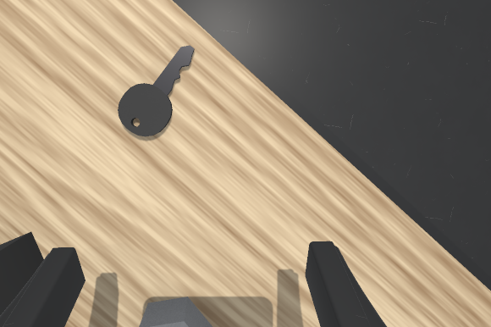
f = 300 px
How far must the end effector move forward until its tips are level with the key, in cm? Number only.

5.8

Distance and direction, both horizontal and vertical, from the gripper's aim to the key, in cm?

left: 2.1 / up: 3.4

What translation, sideways and vertical only, points the jaws at the spot at (118,264), in cm?

left: 3.8 / down: 3.7

I need to know whether the spot at (88,202) is less than 10 cm from the hand's fingertips. Reply YES or NO.

YES.

If I wanted my jaws lined up with the spot at (212,299), how far would I slide sideways, in cm?

right: 0.5

